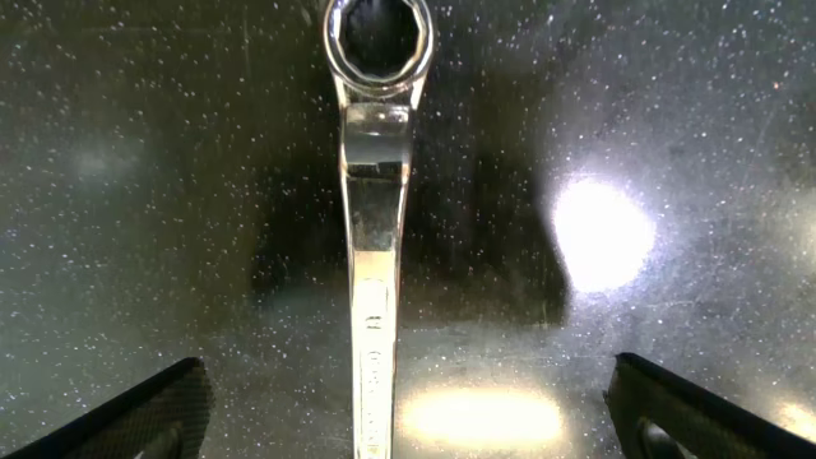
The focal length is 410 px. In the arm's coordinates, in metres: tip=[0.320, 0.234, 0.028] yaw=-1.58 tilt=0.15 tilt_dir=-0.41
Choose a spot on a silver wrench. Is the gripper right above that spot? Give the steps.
Silver wrench: at (374, 230)
Going straight down, the gripper lands at: (400, 349)
Gap right in the image ≈ -0.005 m
Gap up in the image ≈ 0.034 m
Image right, in the arm's axes = (cos(yaw), sin(yaw)) = (cos(-1.58), sin(-1.58)) = (-0.009, -1.000)
Image up, in the arm's axes = (-sin(yaw), cos(yaw)) = (1.000, -0.009)
Move = gap right * image right + gap up * image up = -0.005 * (-0.009, -1.000) + 0.034 * (1.000, -0.009) = (0.034, 0.005) m
Goal = tip + move = (0.320, 0.234) + (0.034, 0.005) = (0.354, 0.239) m
Length of the move = sqrt(0.034^2 + 0.005^2) = 0.034 m
Lined up (within 0.02 m)? 0.034 >= 0.02, so no
